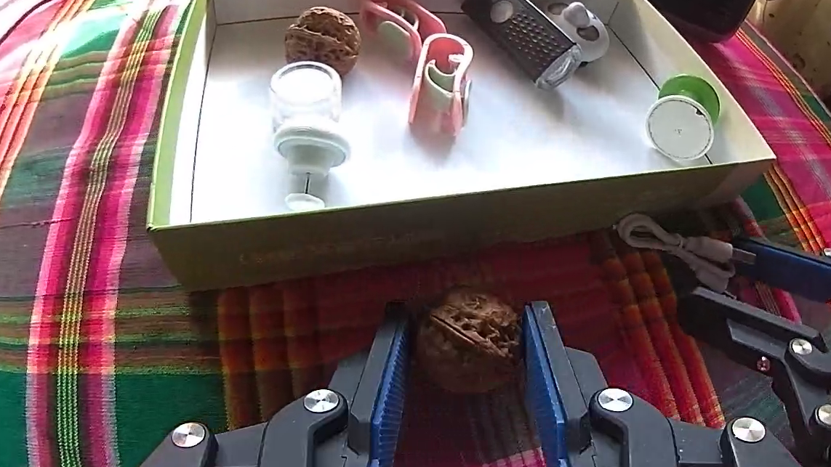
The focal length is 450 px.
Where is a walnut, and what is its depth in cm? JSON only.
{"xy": [470, 338], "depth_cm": 10.6}
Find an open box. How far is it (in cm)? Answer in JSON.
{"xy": [349, 234], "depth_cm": 11.3}
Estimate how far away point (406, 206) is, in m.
0.111
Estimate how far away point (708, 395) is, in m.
0.135
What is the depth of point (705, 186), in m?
0.164
